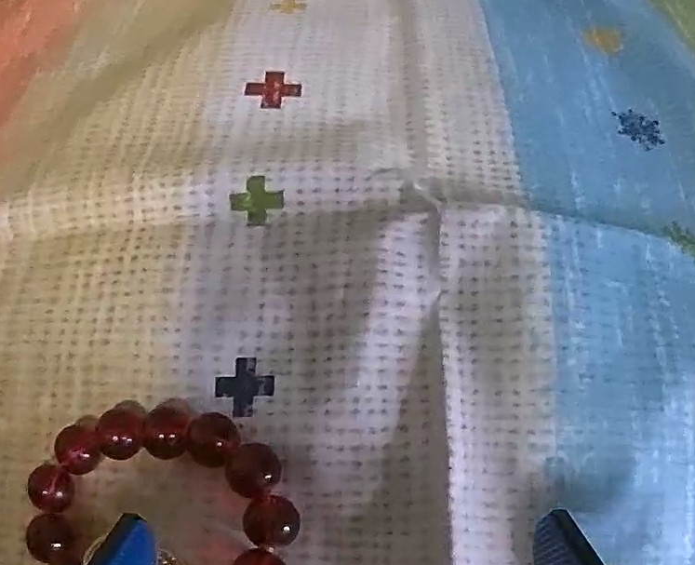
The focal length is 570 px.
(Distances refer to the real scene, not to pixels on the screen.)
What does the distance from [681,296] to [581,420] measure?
59 millimetres

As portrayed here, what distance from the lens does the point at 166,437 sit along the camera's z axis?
0.136 meters

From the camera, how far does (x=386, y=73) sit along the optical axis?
209mm

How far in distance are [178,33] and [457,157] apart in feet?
0.446

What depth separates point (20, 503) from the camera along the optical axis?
0.431 ft

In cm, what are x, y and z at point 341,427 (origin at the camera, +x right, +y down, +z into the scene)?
(-0.1, 3.6, 14.0)

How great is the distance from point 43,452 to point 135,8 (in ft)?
0.695

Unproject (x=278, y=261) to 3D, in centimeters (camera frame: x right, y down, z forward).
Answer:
(-2.0, -0.6, 16.4)

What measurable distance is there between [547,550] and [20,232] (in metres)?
0.188

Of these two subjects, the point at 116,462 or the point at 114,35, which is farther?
the point at 114,35

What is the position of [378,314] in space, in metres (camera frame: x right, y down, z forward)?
(0.008, 0.008, 0.154)

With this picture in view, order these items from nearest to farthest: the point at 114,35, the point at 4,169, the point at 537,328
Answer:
the point at 537,328 → the point at 4,169 → the point at 114,35

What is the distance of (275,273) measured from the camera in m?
0.162

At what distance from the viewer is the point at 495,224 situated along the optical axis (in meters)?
0.166

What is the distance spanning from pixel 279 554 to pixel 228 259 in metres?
0.084

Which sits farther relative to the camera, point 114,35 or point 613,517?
point 114,35

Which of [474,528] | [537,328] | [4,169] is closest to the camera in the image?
[474,528]

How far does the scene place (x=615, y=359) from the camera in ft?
0.484

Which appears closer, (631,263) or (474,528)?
(474,528)

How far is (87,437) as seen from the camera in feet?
0.447

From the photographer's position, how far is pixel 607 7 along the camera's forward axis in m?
0.252

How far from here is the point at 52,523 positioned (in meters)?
0.125

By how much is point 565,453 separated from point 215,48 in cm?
19.7
